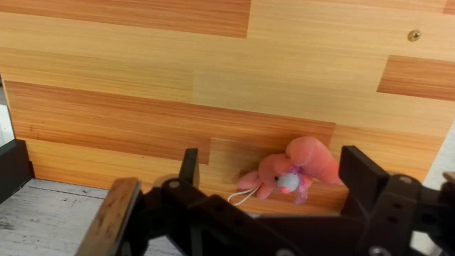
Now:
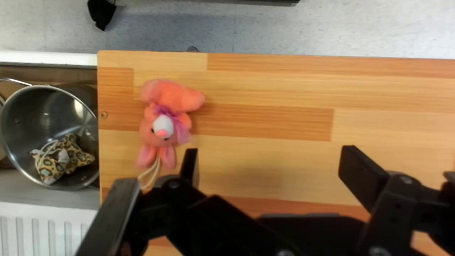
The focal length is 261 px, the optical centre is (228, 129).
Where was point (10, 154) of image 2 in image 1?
out of view
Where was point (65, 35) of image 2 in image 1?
out of view
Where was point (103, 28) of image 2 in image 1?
out of view
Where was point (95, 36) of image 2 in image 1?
out of view
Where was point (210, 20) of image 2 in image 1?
out of view
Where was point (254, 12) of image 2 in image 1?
out of view
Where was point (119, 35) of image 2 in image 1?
out of view
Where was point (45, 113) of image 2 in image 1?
out of view
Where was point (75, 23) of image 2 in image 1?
out of view
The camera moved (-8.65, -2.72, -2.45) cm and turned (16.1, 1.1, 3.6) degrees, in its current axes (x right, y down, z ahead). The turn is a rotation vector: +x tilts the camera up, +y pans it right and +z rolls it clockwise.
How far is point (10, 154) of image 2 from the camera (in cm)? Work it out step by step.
In image 1: out of view, so can't triangulate
Estimated depth ~ 32.6 cm
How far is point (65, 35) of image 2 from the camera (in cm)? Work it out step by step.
In image 1: out of view, so can't triangulate
Estimated depth ~ 89.2 cm
